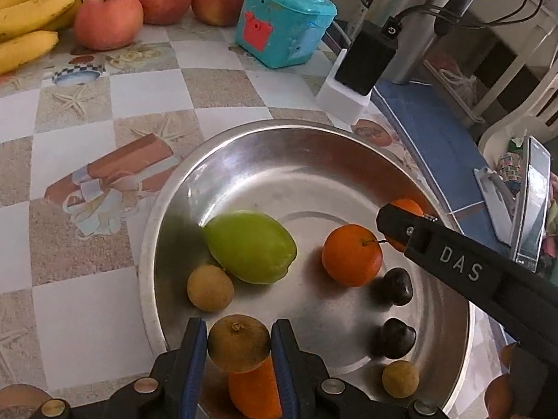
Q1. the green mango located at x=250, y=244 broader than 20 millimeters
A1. Yes

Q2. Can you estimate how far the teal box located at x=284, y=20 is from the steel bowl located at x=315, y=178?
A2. 162 millimeters

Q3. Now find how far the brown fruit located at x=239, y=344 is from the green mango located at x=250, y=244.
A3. 58 millimeters

